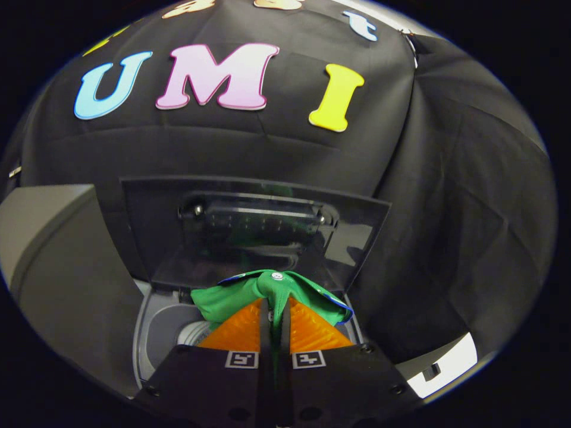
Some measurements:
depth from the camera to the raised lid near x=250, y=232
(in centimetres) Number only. 26.7
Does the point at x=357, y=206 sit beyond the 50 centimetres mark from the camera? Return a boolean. False
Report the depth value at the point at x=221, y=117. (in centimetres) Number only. 53.6
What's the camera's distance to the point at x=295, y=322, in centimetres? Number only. 10.2
